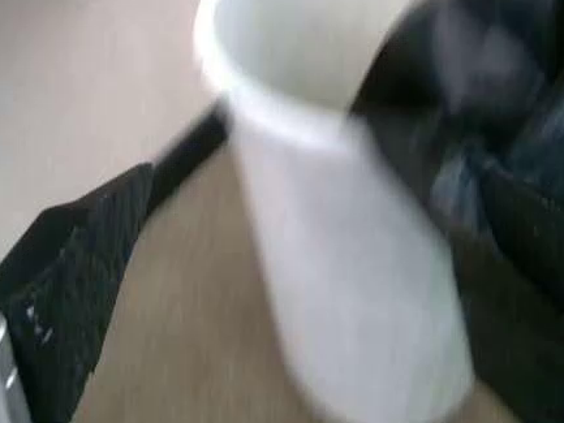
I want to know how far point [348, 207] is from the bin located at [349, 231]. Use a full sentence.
The actual distance between point [348, 207] and the bin located at [349, 231] is close to 15 millimeters.
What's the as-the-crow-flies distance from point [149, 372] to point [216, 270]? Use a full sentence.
The actual distance between point [149, 372] and point [216, 270] is close to 117 millimeters.
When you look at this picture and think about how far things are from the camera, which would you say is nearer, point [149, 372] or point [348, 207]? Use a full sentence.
Between point [348, 207] and point [149, 372], the nearer to the camera turns out to be point [348, 207].
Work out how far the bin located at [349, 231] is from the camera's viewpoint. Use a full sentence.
The bin located at [349, 231] is at a depth of 226 millimeters.
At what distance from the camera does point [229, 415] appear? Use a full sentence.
From the lens, point [229, 415] is about 418 millimeters away.
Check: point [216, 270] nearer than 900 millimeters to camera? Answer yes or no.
Yes
